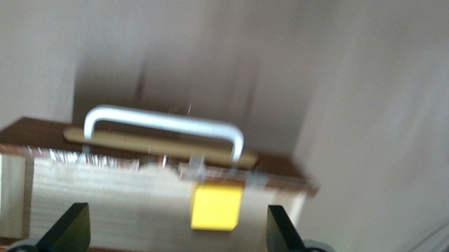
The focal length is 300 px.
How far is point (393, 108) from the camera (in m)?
0.50
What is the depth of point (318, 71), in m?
0.47
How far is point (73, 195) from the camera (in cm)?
36.4
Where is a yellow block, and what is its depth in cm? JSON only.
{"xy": [215, 202], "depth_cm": 35.2}
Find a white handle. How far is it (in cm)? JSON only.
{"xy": [172, 122], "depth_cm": 31.9}
